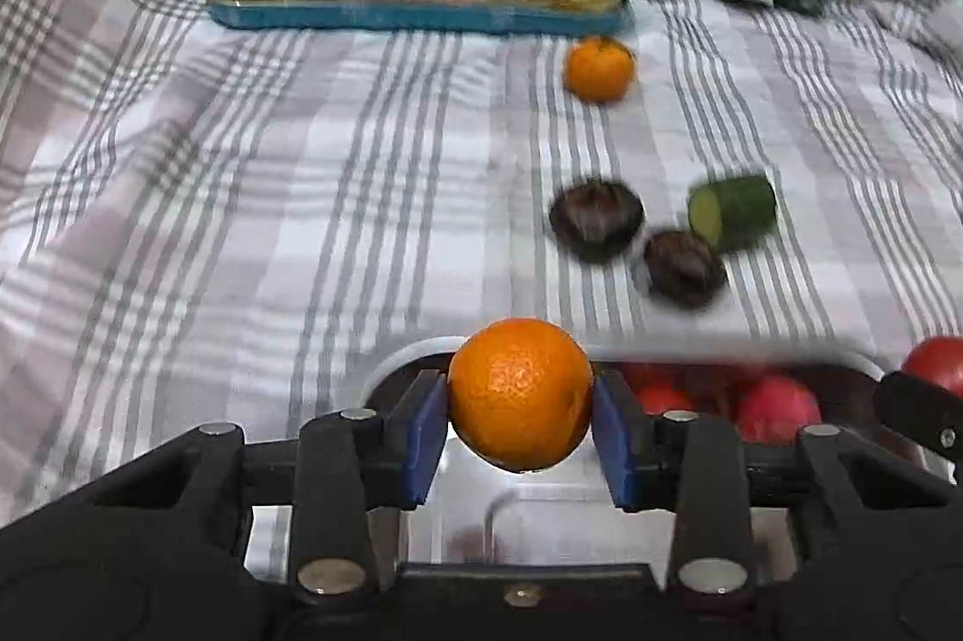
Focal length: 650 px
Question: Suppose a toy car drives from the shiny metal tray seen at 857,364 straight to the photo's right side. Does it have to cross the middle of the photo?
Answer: no

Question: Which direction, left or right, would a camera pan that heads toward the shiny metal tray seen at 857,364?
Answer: right

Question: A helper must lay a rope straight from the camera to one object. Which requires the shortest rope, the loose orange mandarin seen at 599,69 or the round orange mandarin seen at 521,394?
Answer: the round orange mandarin

